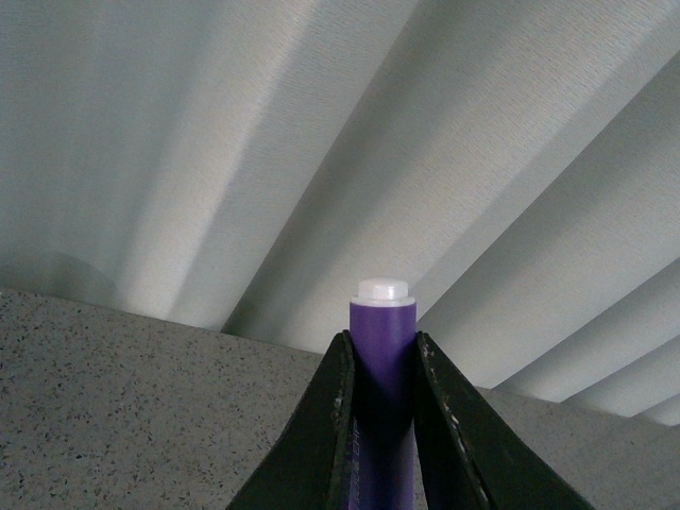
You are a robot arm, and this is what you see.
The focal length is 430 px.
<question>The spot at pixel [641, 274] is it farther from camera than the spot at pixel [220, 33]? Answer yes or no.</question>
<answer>Yes</answer>
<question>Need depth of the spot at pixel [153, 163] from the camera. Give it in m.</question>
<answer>Close to 0.272 m.</answer>
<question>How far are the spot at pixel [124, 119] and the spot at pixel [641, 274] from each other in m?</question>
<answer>0.407 m or so.</answer>
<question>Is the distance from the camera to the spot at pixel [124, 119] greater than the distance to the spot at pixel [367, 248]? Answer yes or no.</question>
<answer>No</answer>
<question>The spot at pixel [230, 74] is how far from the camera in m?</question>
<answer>Depth: 0.214 m.</answer>
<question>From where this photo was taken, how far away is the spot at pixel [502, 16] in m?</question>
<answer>It's 0.229 m away.</answer>
